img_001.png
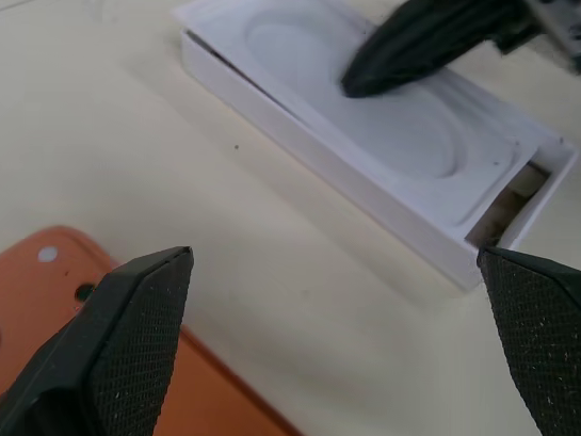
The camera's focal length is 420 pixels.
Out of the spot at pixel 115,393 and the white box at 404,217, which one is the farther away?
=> The white box at 404,217.
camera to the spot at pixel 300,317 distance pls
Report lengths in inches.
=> 6.1 in.
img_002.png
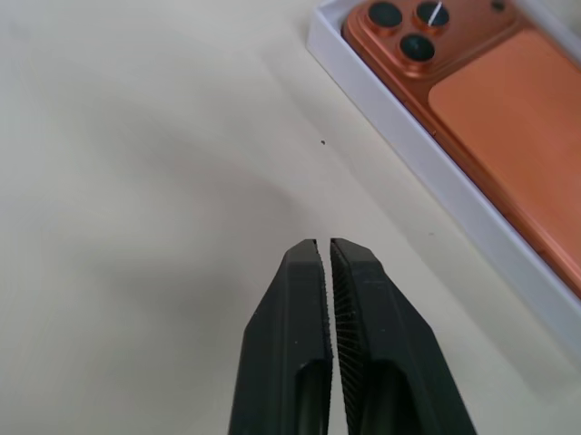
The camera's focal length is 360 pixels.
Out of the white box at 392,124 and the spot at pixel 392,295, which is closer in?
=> The spot at pixel 392,295.
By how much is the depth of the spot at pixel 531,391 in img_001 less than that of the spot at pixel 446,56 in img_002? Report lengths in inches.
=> 2.3 in.
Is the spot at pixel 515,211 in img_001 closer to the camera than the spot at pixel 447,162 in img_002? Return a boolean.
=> False
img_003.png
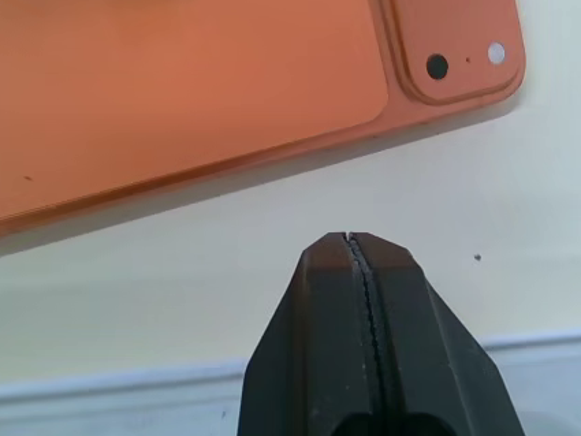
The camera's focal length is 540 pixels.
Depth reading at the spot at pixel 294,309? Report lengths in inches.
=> 2.9 in.
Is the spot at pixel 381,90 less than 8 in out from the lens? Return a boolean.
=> True
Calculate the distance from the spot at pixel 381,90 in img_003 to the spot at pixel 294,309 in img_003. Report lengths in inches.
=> 3.8 in.
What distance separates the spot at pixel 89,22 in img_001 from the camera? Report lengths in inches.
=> 9.6 in.
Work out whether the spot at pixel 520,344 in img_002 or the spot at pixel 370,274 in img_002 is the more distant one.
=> The spot at pixel 520,344 in img_002.
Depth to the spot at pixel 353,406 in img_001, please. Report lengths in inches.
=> 5.4 in.
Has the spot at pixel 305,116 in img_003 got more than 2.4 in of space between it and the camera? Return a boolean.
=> True
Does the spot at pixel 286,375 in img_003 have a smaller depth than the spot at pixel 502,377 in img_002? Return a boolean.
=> True
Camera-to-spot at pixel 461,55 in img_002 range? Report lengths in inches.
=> 5.4 in.
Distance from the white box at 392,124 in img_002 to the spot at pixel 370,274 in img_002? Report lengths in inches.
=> 3.4 in.
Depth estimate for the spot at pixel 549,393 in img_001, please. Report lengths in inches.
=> 2.8 in.
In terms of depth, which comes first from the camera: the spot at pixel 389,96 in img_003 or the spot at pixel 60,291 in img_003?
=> The spot at pixel 60,291 in img_003.
